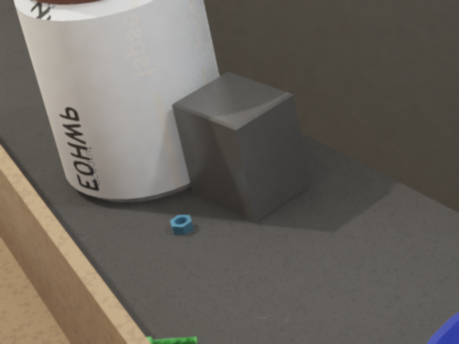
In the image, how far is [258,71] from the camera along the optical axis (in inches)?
40.57

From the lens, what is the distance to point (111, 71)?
58.5 centimetres

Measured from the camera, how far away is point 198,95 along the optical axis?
60.0cm

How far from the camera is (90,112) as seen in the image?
0.599 meters

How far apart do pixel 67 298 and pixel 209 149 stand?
126mm

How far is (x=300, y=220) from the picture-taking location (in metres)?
0.589

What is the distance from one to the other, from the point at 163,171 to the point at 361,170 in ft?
0.316

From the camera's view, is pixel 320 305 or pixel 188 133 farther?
pixel 188 133

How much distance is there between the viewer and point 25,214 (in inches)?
20.14

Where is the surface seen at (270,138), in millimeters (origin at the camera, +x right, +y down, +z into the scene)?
(19, -15, 583)

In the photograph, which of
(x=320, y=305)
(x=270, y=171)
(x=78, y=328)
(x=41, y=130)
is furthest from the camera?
(x=41, y=130)

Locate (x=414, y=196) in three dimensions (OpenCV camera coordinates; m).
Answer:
(0.086, 0.011, 0.589)

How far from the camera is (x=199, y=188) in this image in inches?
24.30

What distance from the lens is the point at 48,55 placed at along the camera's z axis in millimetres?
592

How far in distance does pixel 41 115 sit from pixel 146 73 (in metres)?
0.158

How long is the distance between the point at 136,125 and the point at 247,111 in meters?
0.058

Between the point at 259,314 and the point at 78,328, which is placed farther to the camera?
the point at 259,314

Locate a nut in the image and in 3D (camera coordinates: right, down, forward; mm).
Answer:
(181, 224), at (-22, 25, 595)
